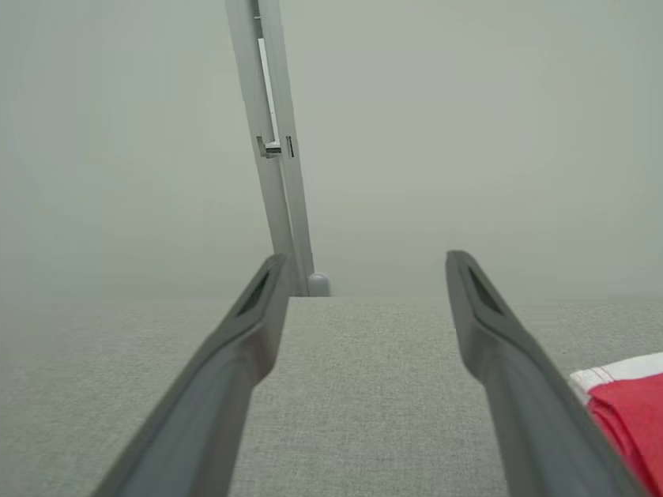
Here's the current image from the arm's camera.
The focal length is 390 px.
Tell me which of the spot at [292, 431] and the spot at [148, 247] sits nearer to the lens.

The spot at [292, 431] is closer.

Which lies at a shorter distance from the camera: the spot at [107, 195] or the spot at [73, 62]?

The spot at [73, 62].

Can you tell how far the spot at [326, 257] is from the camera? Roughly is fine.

The camera is 74 cm from the spot at [326, 257].

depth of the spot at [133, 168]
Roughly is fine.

It's roughly 73 cm from the lens.

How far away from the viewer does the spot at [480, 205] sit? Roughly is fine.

I'd estimate 64 cm.

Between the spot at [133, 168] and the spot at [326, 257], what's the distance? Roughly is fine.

Just about 39 cm.

